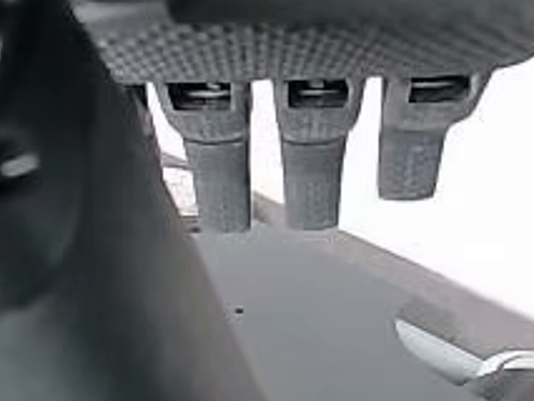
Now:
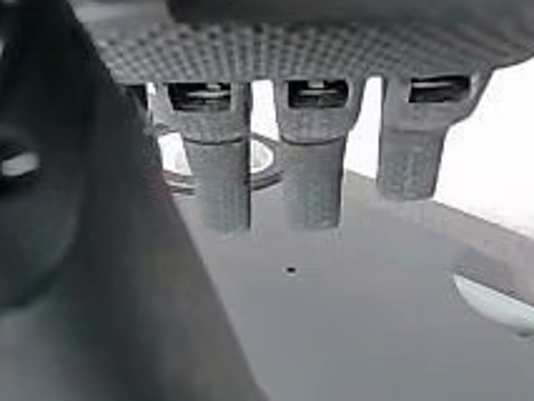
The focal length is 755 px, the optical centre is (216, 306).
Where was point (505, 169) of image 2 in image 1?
[448, 221]
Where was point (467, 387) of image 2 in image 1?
out of view
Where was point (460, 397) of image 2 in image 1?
out of view
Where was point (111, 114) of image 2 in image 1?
on the gripper
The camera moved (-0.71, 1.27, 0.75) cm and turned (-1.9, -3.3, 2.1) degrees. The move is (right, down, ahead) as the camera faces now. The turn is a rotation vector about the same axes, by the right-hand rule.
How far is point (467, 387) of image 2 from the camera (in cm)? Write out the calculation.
Match in image 1: out of view, so can't triangulate
Estimated depth ≈ 54.3 cm
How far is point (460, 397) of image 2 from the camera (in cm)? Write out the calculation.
Match in image 1: out of view, so can't triangulate
Estimated depth ≈ 53.5 cm
